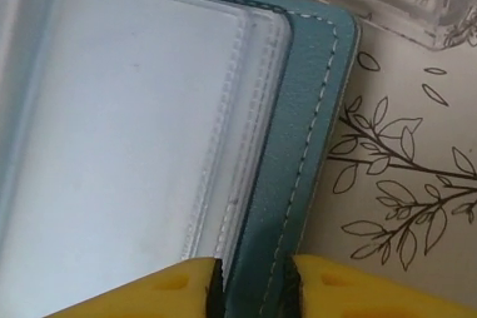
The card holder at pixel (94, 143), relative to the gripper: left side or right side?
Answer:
Left.
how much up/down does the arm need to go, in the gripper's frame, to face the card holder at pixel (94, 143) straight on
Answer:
14 mm up.
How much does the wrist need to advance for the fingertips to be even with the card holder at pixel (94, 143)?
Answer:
Around 26 mm.
